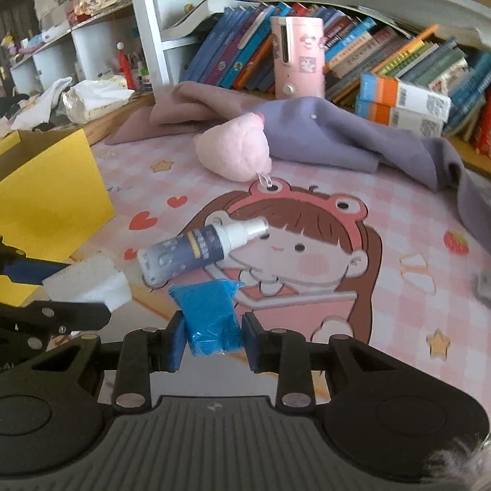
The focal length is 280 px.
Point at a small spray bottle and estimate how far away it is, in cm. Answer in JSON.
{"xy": [200, 247], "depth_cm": 23.4}
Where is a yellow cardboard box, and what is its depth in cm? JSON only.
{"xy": [36, 190], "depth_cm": 23.0}
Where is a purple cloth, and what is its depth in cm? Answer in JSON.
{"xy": [309, 130], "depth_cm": 32.6}
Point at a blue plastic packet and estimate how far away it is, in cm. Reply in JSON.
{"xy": [206, 304], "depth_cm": 13.5}
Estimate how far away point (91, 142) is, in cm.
52.0
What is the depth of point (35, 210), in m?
0.23
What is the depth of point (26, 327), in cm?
10.7
